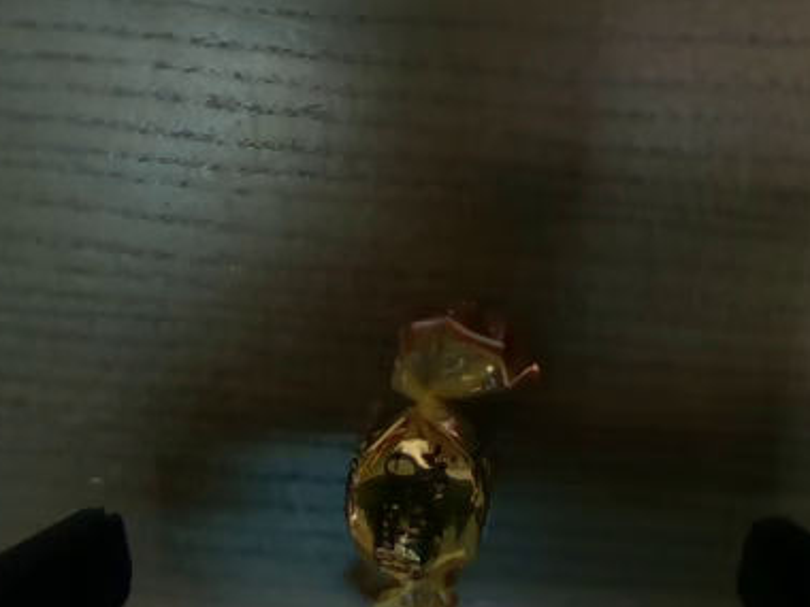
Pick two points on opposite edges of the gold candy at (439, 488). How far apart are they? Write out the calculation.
True size: about 2.0 cm
Edges: (353, 461), (487, 504)
Size in pixels = sqrt((487 - 353)^2 + (504 - 461)^2) = 141 px
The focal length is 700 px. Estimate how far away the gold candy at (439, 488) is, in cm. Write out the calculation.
Depth = focal length * true size / size in pixels = 700 * 2.0 / 141 = 9.9 cm
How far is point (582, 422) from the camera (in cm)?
10.8
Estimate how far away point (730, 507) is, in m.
0.11
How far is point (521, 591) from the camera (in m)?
0.12
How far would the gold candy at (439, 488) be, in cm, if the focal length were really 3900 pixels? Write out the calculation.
Depth = focal length * true size / size in pixels = 3900 * 2.0 / 141 = 55.3 cm
